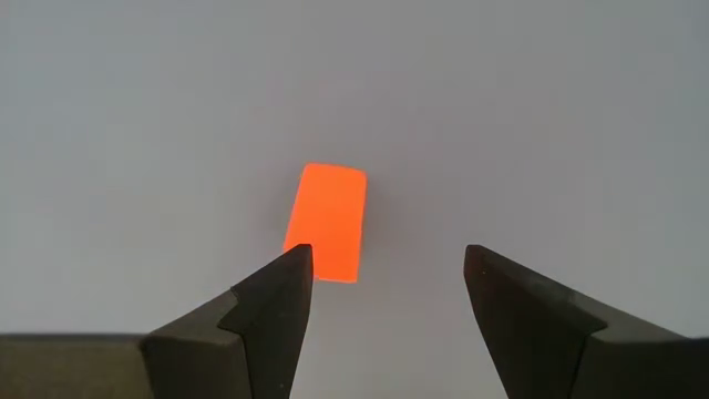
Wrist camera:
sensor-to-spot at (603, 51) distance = 177 mm
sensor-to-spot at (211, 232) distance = 175 mm
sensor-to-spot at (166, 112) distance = 171 mm
